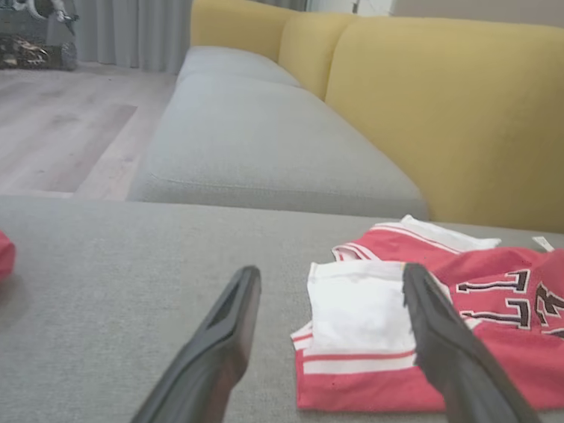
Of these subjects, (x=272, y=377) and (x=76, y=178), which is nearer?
(x=272, y=377)

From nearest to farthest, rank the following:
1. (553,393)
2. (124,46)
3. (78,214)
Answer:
1. (553,393)
2. (78,214)
3. (124,46)

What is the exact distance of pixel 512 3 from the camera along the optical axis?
995 millimetres

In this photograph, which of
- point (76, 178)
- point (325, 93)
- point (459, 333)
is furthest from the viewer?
point (325, 93)

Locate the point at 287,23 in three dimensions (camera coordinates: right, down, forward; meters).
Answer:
(0.048, -1.221, 2.489)

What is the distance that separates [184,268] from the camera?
12.75 inches

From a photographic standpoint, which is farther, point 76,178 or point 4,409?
point 76,178

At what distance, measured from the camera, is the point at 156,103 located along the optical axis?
7.886ft

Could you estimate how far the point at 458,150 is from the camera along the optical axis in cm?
69.7

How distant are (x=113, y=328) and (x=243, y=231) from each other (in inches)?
6.84

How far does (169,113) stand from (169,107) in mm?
90

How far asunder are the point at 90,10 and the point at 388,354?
3.77 meters

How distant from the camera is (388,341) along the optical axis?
0.25m

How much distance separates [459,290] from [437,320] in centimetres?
27.3

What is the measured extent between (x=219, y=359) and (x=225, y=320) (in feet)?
0.04

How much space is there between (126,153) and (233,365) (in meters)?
1.65

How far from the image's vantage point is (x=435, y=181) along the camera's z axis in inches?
29.94

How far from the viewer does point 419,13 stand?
149.7 centimetres

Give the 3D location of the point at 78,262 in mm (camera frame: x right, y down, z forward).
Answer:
(-167, 43, 320)

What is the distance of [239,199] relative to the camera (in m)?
0.62

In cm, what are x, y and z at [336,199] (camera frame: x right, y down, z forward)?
(9.8, -2.1, 65.0)

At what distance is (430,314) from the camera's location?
7.7 centimetres

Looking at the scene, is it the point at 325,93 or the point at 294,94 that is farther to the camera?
the point at 325,93
